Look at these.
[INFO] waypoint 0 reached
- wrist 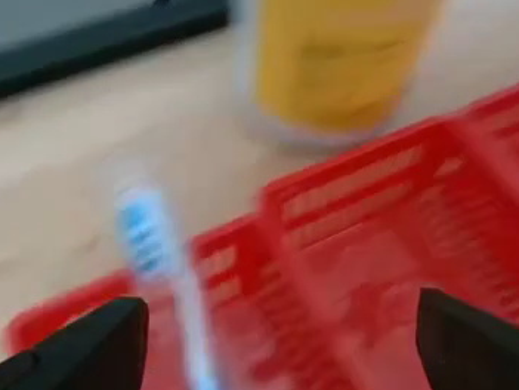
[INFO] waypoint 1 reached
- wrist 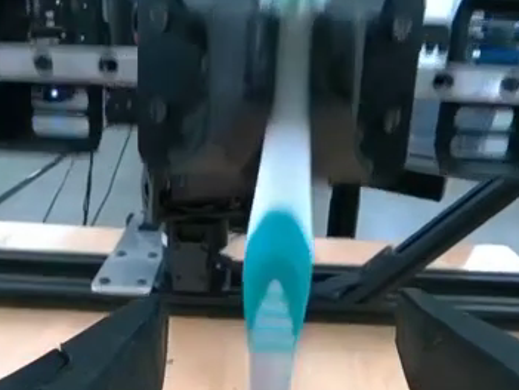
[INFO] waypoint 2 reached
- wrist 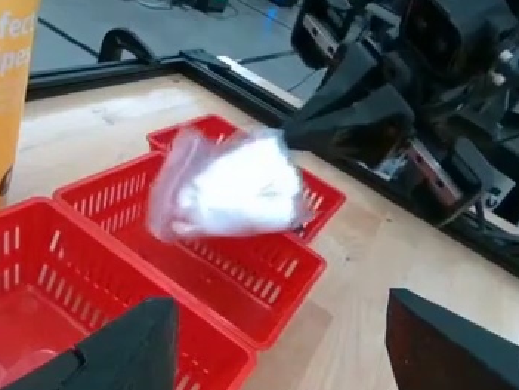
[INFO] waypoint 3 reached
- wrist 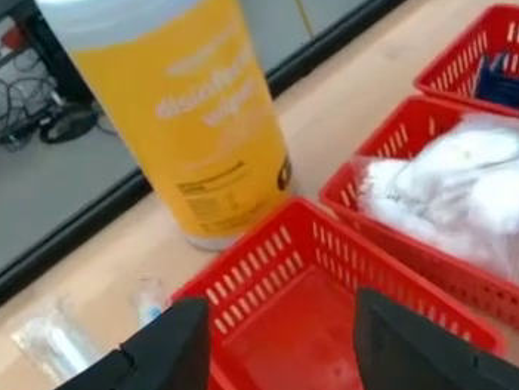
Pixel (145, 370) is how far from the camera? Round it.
Somewhere near 7 cm.

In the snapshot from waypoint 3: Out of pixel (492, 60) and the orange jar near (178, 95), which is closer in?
The orange jar near (178, 95) is the nearer one.

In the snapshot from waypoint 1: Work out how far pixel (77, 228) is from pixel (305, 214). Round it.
Estimated: 49 cm.

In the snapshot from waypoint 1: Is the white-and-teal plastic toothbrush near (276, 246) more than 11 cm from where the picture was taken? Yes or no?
No

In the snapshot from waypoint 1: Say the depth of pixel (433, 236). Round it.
38 cm, roughly.

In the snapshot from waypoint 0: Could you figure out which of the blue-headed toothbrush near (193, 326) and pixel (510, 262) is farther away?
Farther: pixel (510, 262)

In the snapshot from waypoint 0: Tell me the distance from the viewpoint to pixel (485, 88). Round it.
34 cm, roughly.

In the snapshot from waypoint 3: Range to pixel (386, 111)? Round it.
It's about 44 cm away.

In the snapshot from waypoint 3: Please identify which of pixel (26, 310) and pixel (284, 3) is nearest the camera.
It looks like pixel (26, 310) is nearer.

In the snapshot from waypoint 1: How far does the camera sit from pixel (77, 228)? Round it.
Roughly 53 cm.

